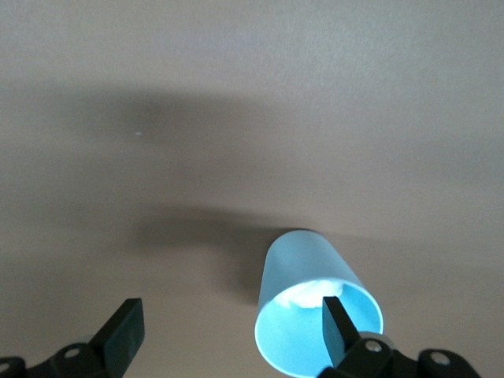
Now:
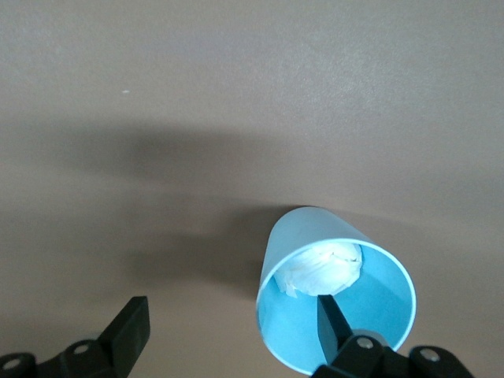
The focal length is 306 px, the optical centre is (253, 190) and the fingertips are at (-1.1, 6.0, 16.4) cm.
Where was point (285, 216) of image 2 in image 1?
[281, 238]
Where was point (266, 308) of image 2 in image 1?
[264, 323]
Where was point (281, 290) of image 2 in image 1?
[277, 304]
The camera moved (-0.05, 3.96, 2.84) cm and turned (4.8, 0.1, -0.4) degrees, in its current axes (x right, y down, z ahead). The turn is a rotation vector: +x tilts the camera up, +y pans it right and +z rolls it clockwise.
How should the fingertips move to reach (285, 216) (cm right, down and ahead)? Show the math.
Match in image 1: (281, 238)
Lens distortion: small
Corrected for the turn = (281, 238) rotated by (-4.8, -0.1, 0.4) degrees = (280, 265)
Disparity in y = 265 - 216 = 49 px
Pixels from centre = 265 - 190 = 75 px
Depth = (focal length * move down - pixels from centre * move ahead) / disparity = (306 * 3.96 - 75 * 2.84) / 49 = (1211.76 - 213) / 49 = 998.76 / 49 = 20.4 cm
Right of the camera = (x - centre x) * depth / focal length = (285 - 253) * 20.4 / 306 = 2.1 cm
Down from the camera = (y - centre y) * depth / focal length = (216 - 190) * 20.4 / 306 = 1.7 cm
Offset = (right, down, depth) - fingertips = (2.1, 1.7, 20.4) - (-1.1, 6.0, 16.4) = (3.2, -4.3, 4.0) cm
Is that point where the fingertips would close? no
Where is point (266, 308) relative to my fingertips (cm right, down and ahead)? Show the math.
Match in image 1: (264, 323)
Lens distortion: small
Corrected for the turn = (264, 323) rotated by (-4.8, -0.1, 0.4) degrees = (263, 355)
Disparity in y = 355 - 308 = 47 px
Pixels from centre = 355 - 190 = 165 px
Depth = (focal length * move down - pixels from centre * move ahead) / disparity = (306 * 3.96 - 165 * 2.84) / 47 = (1211.76 - 468.6) / 47 = 743.16 / 47 = 15.8 cm
Right of the camera = (x - centre x) * depth / focal length = (266 - 253) * 15.8 / 306 = 0.7 cm
Down from the camera = (y - centre y) * depth / focal length = (308 - 190) * 15.8 / 306 = 6.1 cm
Offset = (right, down, depth) - fingertips = (0.7, 6.1, 15.8) - (-1.1, 6.0, 16.4) = (1.8, 0.1, -0.6) cm
Is that point where the fingertips would close? yes
